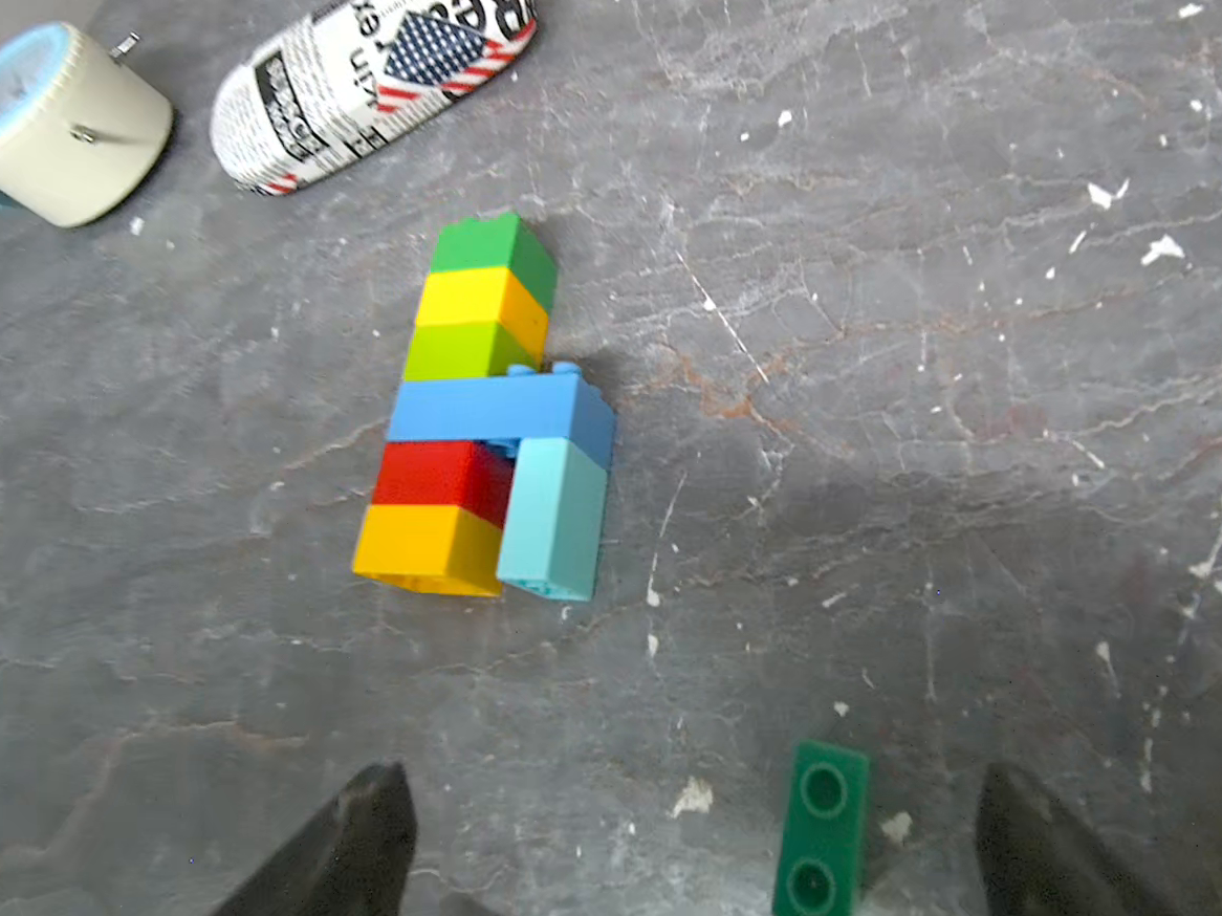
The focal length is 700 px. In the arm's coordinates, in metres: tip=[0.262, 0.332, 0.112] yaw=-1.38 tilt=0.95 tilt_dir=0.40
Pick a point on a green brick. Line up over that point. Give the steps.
Green brick: pixel (817, 836)
Where the gripper would land: (789, 787)
Offset right in the image ≈ 0.005 m
Offset up in the image ≈ -0.008 m
Image right, in the arm's axes = (cos(yaw), sin(yaw)) = (cos(-1.38), sin(-1.38)) = (0.190, -0.982)
Image up, in the arm's axes = (-sin(yaw), cos(yaw)) = (0.982, 0.190)
Move = offset right × image right + offset up × image up = 0.005 × (0.190, -0.982) + (-0.008) × (0.982, 0.190) = (-0.007, -0.006) m
Target = tip + move = (0.262, 0.332) + (-0.007, -0.006) = (0.255, 0.326) m
Distance to move = √((-0.007)² + (-0.006)²) = 0.009 m
Lined up before the move (within 0.02 m)? 0.009 < 0.02, so yes
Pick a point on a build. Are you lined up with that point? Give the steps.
Build: pixel (487, 418)
Where the gripper would land: (789, 787)
Offset right in the image ≈ -0.087 m
Offset up in the image ≈ 0.091 m
Image right, in the arm's axes = (cos(yaw), sin(yaw)) = (cos(-1.38), sin(-1.38)) = (0.190, -0.982)
Image up, in the arm's axes = (-sin(yaw), cos(yaw)) = (0.982, 0.190)
Move = offset right × image right + offset up × image up = -0.087 × (0.190, -0.982) + 0.091 × (0.982, 0.190) = (0.073, 0.103) m
Target = tip + move = (0.262, 0.332) + (0.073, 0.103) = (0.335, 0.435) m
Distance to move = √(0.073² + 0.103²) = 0.126 m
Lined up (within 0.02 m)? 0.126 ≥ 0.02, so no
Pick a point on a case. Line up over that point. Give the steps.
Case: pixel (376, 66)
Where the gripper would land: (789, 787)
Offset right in the image ≈ -0.162 m
Offset up in the image ≈ 0.248 m
Image right, in the arm's axes = (cos(yaw), sin(yaw)) = (cos(-1.38), sin(-1.38)) = (0.190, -0.982)
Image up, in the arm's axes = (-sin(yaw), cos(yaw)) = (0.982, 0.190)
Move = offset right × image right + offset up × image up = -0.162 × (0.190, -0.982) + 0.248 × (0.982, 0.190) = (0.213, 0.206) m
Target = tip + move = (0.262, 0.332) + (0.213, 0.206) = (0.475, 0.538) m
Distance to move = √(0.213² + 0.206²) = 0.296 m
Lined up before the move (within 0.02 m)? 0.296 ≥ 0.02, so no
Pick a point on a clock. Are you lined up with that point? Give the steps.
Clock: pixel (55, 124)
Where the gripper would land: (789, 787)
Offset right in the image ≈ -0.326 m
Offset up in the image ≈ 0.249 m
Image right, in the arm's axes = (cos(yaw), sin(yaw)) = (cos(-1.38), sin(-1.38)) = (0.190, -0.982)
Image up, in the arm's axes = (-sin(yaw), cos(yaw)) = (0.982, 0.190)
Move = offset right × image right + offset up × image up = -0.326 × (0.190, -0.982) + 0.249 × (0.982, 0.190) = (0.183, 0.367) m
Target = tip + move = (0.262, 0.332) + (0.183, 0.367) = (0.445, 0.699) m
Distance to move = √(0.183² + 0.367²) = 0.410 m
Lined up (within 0.02 m)? 0.410 ≥ 0.02, so no
